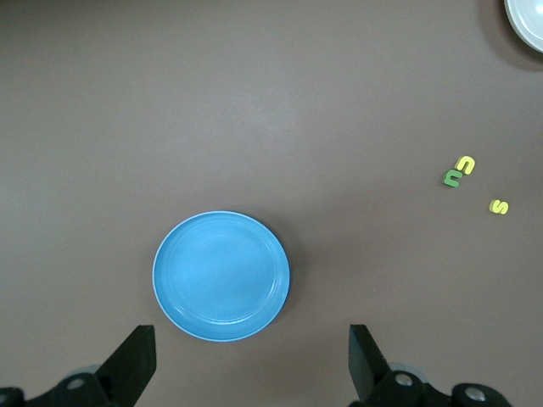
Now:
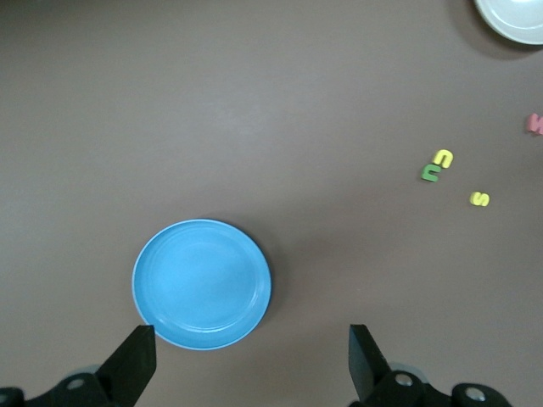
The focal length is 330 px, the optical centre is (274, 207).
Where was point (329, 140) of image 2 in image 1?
[355, 140]
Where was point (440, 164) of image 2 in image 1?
[462, 171]
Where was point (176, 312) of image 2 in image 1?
[193, 302]
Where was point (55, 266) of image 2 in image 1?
[76, 250]
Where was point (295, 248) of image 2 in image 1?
[315, 246]
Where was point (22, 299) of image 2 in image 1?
[41, 281]
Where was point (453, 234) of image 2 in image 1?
[471, 240]
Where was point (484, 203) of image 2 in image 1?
[503, 211]
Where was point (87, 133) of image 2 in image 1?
[117, 120]
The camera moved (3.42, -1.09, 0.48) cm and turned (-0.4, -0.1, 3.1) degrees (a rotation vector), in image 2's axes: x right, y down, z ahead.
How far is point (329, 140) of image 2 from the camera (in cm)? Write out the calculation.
In image 1: (355, 140)
Lens distortion: small
Corrected for the turn = (355, 140) rotated by (0.4, 0.1, -3.1) degrees = (352, 133)
Parallax in x = 352 - 329 = 23 px
Pixels from centre = 352 - 274 = 78 px
Depth = (focal length × move right - pixels from centre × move ahead) / parallax = (330 × 3.42 - 78 × 0.48) / 23 = (1128.6 - 37.44) / 23 = 1091.16 / 23 = 47.4 cm
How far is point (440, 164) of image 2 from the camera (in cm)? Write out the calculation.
In image 1: (462, 171)
Lens distortion: small
Corrected for the turn = (462, 171) rotated by (0.4, 0.1, -3.1) degrees = (461, 158)
Parallax in x = 461 - 440 = 21 px
Pixels from centre = 461 - 274 = 187 px
Depth = (focal length × move right - pixels from centre × move ahead) / parallax = (330 × 3.42 - 187 × 0.48) / 21 = (1128.6 - 89.76) / 21 = 1038.84 / 21 = 49.5 cm
